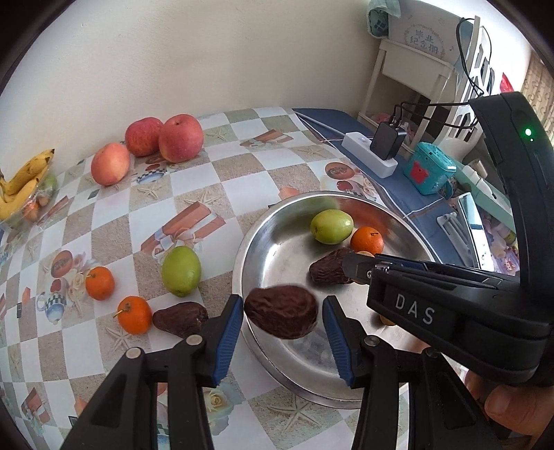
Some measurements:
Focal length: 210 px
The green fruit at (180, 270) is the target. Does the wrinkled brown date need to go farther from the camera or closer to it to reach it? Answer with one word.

Farther.

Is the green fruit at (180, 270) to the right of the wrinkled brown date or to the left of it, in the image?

Left.

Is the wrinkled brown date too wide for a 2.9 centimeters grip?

Yes.

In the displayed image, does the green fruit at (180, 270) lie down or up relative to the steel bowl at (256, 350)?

Up.

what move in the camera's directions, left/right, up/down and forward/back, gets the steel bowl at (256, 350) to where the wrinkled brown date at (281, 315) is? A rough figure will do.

Right 2 centimeters / up 4 centimeters / back 3 centimeters.

